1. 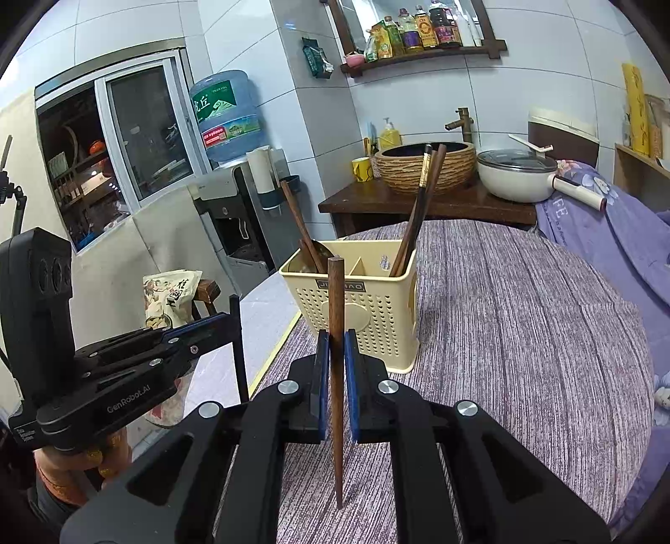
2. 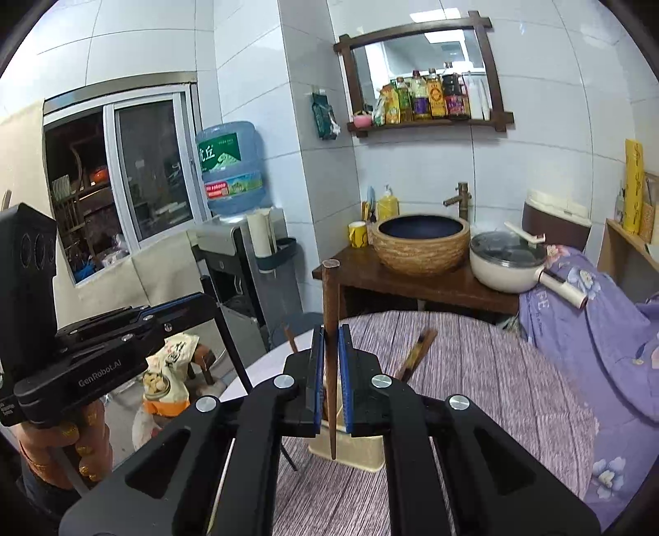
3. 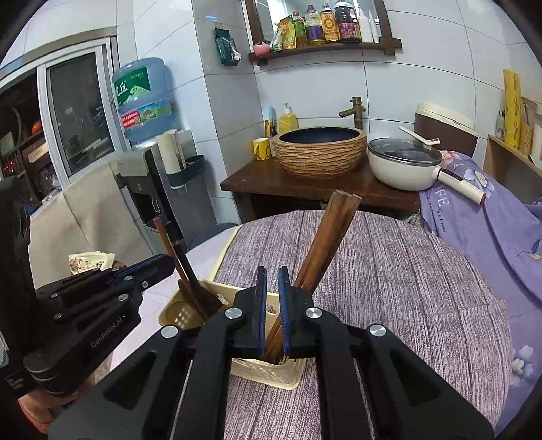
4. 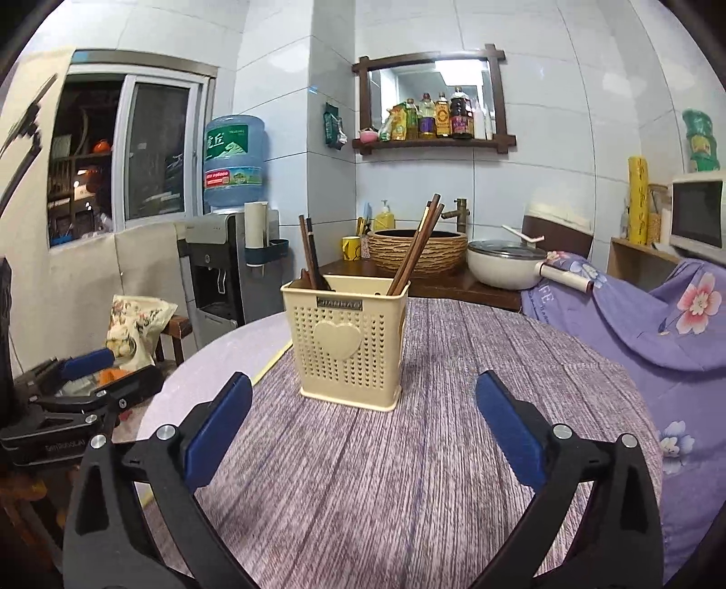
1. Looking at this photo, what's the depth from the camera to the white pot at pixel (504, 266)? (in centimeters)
75.3
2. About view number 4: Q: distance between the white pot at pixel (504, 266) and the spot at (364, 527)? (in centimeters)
76.6
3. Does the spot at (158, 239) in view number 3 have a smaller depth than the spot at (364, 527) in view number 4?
no
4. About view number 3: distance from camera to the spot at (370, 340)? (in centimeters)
6.1
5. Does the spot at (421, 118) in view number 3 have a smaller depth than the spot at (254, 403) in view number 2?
no
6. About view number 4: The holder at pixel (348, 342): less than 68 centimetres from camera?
yes
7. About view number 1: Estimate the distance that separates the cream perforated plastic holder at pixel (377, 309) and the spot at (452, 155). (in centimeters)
67.4
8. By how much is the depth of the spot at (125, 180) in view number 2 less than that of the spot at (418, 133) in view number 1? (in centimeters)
24.7
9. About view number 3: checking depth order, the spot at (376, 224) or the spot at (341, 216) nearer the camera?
spot at (341, 216)
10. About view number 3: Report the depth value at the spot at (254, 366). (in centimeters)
15.1
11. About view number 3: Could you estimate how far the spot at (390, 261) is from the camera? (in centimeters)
37.6
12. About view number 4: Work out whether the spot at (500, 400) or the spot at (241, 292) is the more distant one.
spot at (241, 292)
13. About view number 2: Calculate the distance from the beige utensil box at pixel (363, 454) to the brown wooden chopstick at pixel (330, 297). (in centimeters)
29.9
